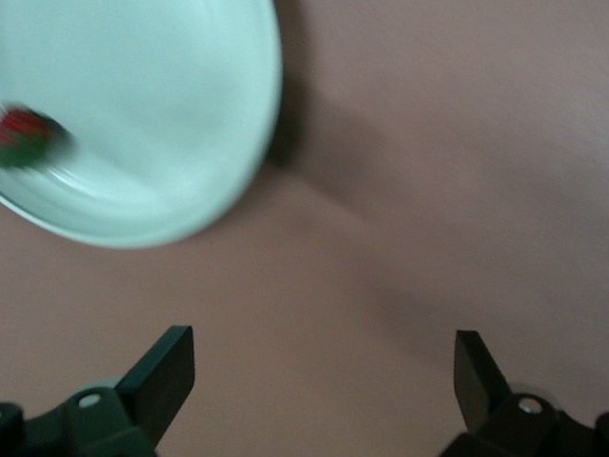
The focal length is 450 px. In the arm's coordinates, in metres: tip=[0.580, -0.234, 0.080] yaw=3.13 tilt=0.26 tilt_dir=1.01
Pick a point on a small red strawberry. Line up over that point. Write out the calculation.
Small red strawberry: pixel (17, 139)
Spot straight below the gripper: (354, 255)
Gap right in the image ≈ -0.171 m
Gap up in the image ≈ 0.066 m
Image right, in the arm's axes = (cos(yaw), sin(yaw)) = (cos(3.13), sin(3.13)) = (-1.000, 0.012)
Image up, in the arm's axes = (-sin(yaw), cos(yaw)) = (-0.012, -1.000)
Move = gap right · image right + gap up · image up = -0.171 · (-1.000, 0.012) + 0.066 · (-0.012, -1.000) = (0.170, -0.068) m
New position = tip + move = (0.580, -0.234) + (0.170, -0.068) = (0.750, -0.302) m
Distance to move = √(0.170² + (-0.068)²) = 0.183 m
Lined up already (within 0.02 m)? 0.183 ≥ 0.02, so no
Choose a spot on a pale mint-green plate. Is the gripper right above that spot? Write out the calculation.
Pale mint-green plate: pixel (132, 28)
Spot straight below the gripper: (354, 255)
Gap right in the image ≈ -0.105 m
Gap up in the image ≈ 0.119 m
Image right, in the arm's axes = (cos(yaw), sin(yaw)) = (cos(3.13), sin(3.13)) = (-1.000, 0.012)
Image up, in the arm's axes = (-sin(yaw), cos(yaw)) = (-0.012, -1.000)
Move = gap right · image right + gap up · image up = -0.105 · (-1.000, 0.012) + 0.119 · (-0.012, -1.000) = (0.104, -0.120) m
New position = tip + move = (0.580, -0.234) + (0.104, -0.120) = (0.684, -0.354) m
Distance to move = √(0.104² + (-0.120)²) = 0.159 m
Lined up (within 0.02 m)? 0.159 ≥ 0.02, so no
